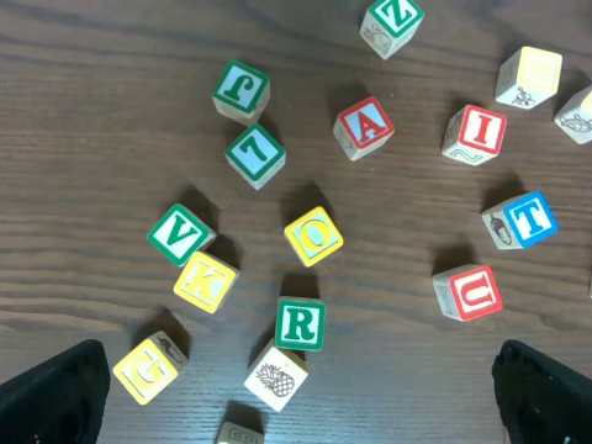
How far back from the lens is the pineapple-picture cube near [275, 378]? approx. 24.9 cm
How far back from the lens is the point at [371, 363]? approx. 28.2 cm
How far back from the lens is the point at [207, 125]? approx. 29.4 cm
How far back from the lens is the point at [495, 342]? approx. 28.7 cm
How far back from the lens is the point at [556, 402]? approx. 6.9 cm
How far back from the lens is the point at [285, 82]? approx. 29.9 cm
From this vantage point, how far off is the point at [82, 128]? approx. 28.9 cm
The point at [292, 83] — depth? approx. 30.0 cm
